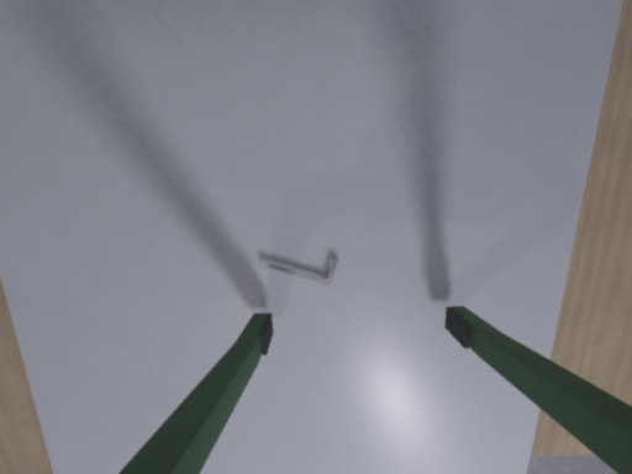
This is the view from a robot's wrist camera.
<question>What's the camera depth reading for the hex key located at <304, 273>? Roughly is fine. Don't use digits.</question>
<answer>One hundred thirty-two millimetres</answer>
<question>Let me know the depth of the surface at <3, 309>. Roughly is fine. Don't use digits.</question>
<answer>One hundred forty-two millimetres</answer>
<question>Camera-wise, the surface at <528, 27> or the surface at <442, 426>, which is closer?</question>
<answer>The surface at <528, 27></answer>
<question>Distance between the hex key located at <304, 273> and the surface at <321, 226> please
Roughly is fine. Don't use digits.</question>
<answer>Twenty-nine millimetres</answer>
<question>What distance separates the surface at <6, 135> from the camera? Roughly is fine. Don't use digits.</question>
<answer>One hundred twenty-two millimetres</answer>
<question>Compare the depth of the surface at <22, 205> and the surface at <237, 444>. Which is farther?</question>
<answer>The surface at <237, 444></answer>
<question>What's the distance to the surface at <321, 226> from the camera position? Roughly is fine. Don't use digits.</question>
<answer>One hundred thirty-one millimetres</answer>
